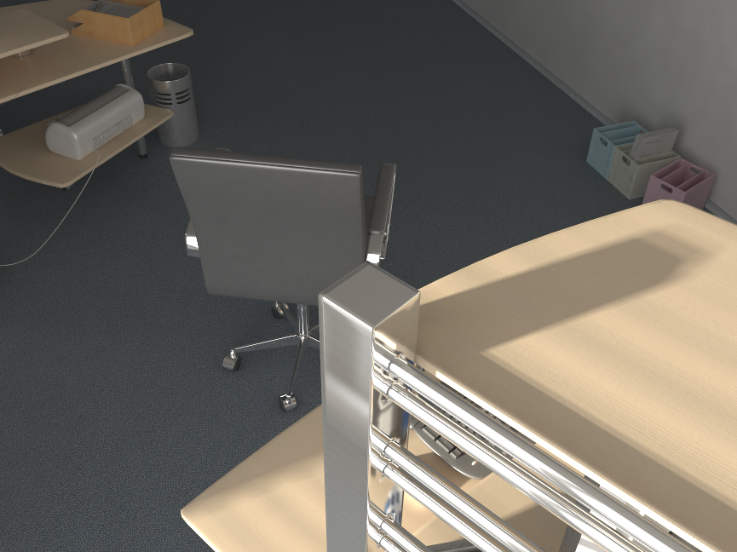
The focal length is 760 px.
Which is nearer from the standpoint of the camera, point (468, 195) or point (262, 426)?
point (262, 426)

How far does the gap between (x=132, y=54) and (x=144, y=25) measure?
0.55ft

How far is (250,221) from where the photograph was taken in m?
2.08

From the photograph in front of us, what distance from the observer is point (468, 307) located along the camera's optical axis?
2.83 feet

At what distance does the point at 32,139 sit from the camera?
11.2 ft

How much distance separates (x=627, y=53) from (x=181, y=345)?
2715mm

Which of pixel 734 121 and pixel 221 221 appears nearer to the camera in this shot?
pixel 221 221

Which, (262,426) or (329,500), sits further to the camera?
(262,426)

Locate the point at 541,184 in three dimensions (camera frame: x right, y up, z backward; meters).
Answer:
(0.85, 0.45, -3.71)

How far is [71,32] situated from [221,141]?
37.8 inches

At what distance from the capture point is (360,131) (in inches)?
160

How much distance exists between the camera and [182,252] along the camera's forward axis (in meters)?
3.26

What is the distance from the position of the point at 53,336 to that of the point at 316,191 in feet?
4.86

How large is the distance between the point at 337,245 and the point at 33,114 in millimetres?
2779

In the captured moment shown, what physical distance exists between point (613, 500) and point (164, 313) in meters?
2.53

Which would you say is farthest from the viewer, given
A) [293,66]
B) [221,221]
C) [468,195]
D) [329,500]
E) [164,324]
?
[293,66]

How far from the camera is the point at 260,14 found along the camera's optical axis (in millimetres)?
5259

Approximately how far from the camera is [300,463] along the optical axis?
158 centimetres

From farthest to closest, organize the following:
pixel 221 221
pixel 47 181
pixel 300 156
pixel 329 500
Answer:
1. pixel 300 156
2. pixel 47 181
3. pixel 221 221
4. pixel 329 500

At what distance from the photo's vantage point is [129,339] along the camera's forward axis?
2863mm

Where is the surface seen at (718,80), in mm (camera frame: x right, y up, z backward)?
(1583, 884, -3367)

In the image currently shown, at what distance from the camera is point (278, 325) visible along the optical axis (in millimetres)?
2930

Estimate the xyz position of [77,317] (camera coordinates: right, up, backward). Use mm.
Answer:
(-1125, -159, -2946)
